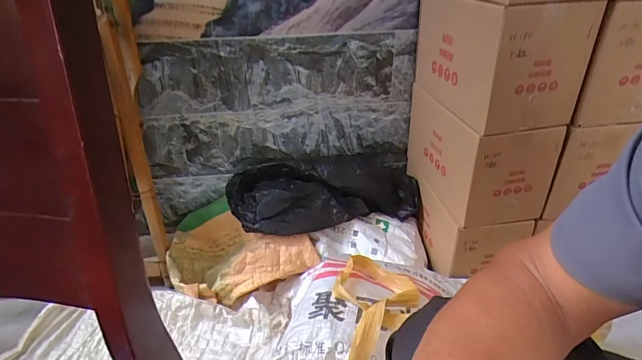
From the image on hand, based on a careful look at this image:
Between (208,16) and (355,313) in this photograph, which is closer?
(355,313)

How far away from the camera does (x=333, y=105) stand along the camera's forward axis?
1.114 metres

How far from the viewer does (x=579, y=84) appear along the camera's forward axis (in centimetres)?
77.6

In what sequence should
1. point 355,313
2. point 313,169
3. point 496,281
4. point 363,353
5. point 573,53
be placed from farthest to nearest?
point 313,169 > point 573,53 > point 355,313 > point 363,353 > point 496,281

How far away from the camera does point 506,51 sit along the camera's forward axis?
0.725 metres

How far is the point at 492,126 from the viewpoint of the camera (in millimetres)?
788

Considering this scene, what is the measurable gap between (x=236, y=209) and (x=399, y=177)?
506 millimetres

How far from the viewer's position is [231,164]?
3.679 feet

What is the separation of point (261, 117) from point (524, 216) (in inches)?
28.28

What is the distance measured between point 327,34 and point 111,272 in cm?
88.0

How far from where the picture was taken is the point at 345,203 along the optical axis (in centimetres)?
106.6

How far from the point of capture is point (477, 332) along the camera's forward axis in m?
0.254

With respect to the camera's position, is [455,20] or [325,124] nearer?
[455,20]

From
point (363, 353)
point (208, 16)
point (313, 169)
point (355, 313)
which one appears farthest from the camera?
point (313, 169)

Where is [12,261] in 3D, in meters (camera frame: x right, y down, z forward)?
(-0.253, 0.067, 0.311)

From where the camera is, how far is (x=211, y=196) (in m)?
1.174

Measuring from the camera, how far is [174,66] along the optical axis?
0.907 metres

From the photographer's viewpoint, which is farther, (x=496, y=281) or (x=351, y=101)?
(x=351, y=101)

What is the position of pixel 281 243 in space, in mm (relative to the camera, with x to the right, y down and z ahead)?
(-106, 168, 1002)

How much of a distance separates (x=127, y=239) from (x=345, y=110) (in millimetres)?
898

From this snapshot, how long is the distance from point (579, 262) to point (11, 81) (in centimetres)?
41.3

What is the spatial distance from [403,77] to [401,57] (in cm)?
6.2

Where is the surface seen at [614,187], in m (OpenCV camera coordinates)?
(0.201, 0.005, 0.260)
